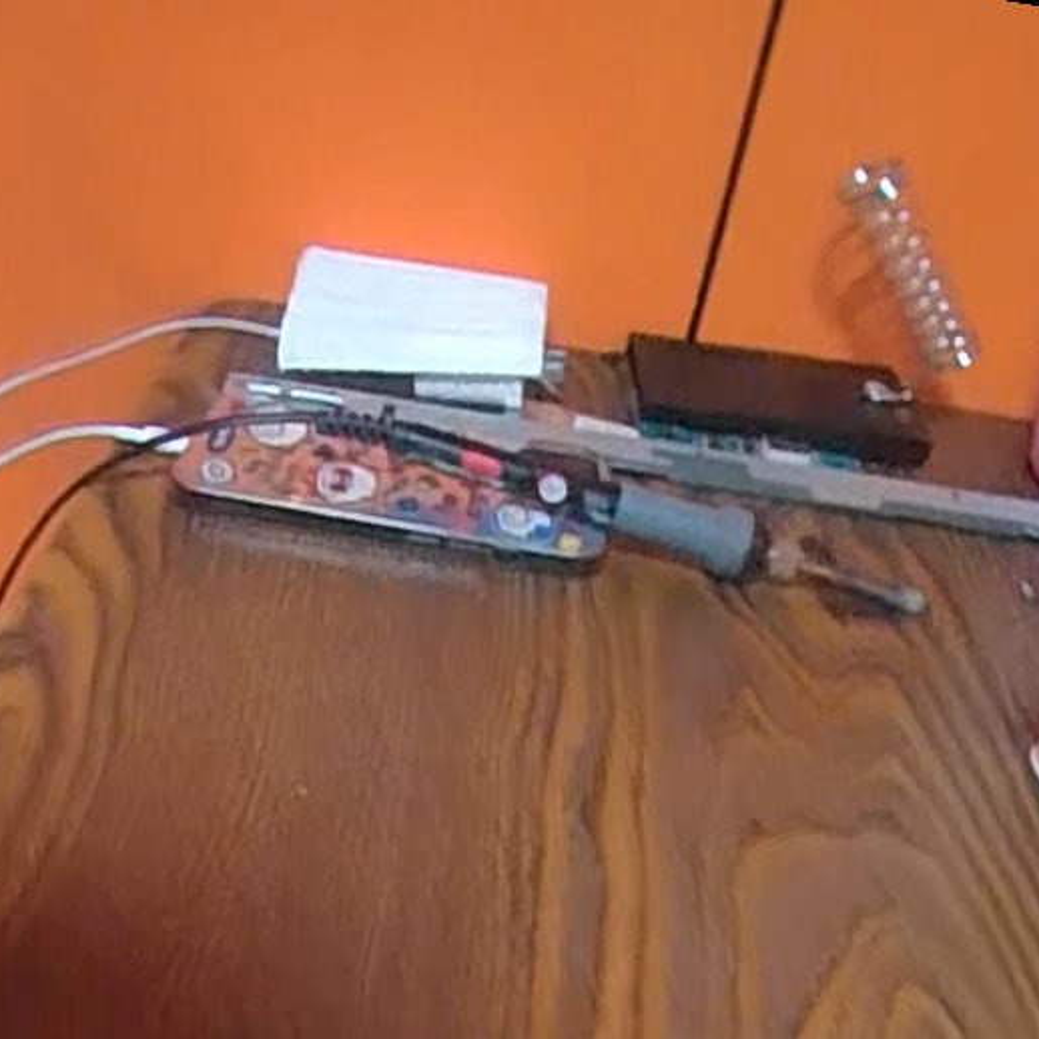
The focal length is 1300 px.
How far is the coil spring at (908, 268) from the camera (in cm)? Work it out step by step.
Endpoints: (862, 162), (952, 373)
Real size ≈ 8.0 cm
Size in pixels = √((952 - 862)² + (373 - 162)²) = 229 px
Distance from the camera = focal length × real size / size in pixels = 1300 × 8.0 / 229 = 45.4 cm
